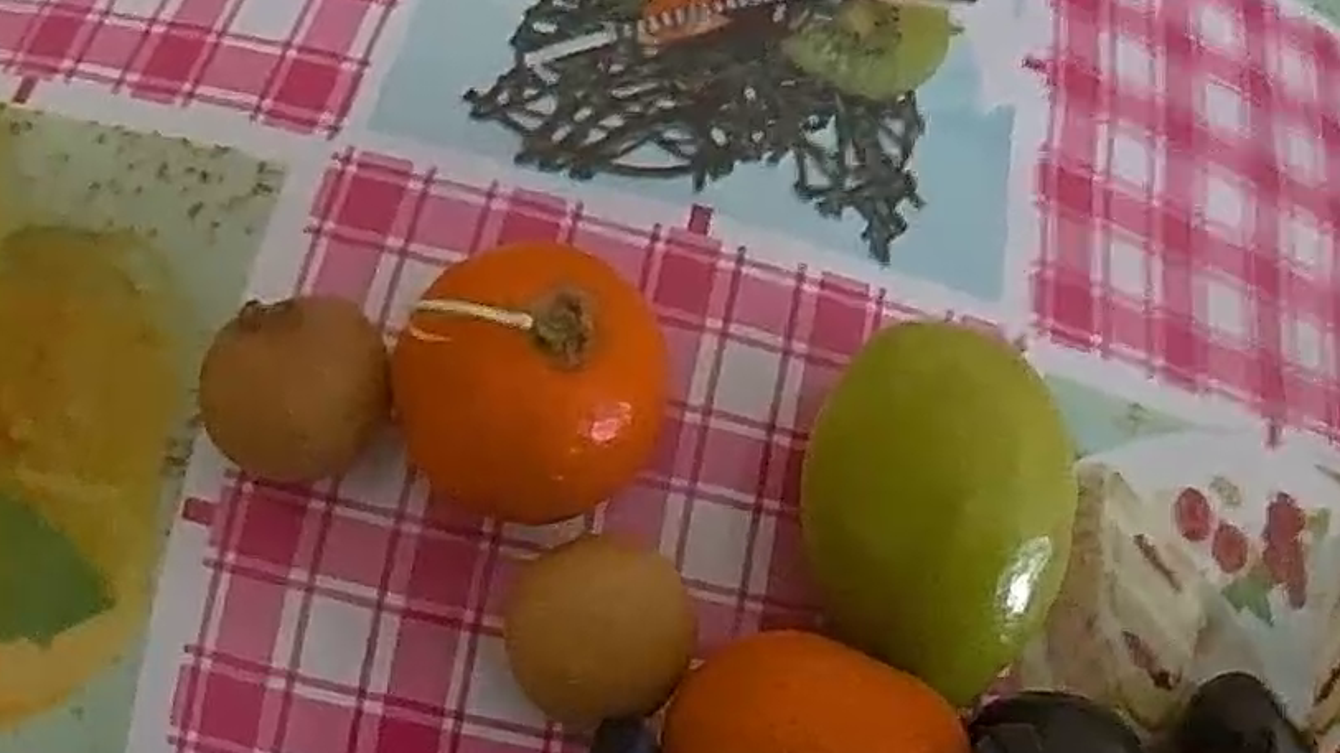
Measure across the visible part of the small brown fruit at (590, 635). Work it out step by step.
Real size ≈ 2.5 cm
Edges: (510, 668), (691, 596)
Size in pixels = √((691 - 510)² + (668 - 596)²) = 195 px
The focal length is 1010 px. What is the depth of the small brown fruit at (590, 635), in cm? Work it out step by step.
Distance = focal length × real size / size in pixels = 1010 × 2.5 / 195 = 12.9 cm
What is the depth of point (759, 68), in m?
0.171
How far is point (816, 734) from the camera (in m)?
0.111
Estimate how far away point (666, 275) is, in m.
0.157
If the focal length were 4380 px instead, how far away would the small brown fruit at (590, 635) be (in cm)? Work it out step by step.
Distance = focal length × real size / size in pixels = 4380 × 2.5 / 195 = 56.2 cm
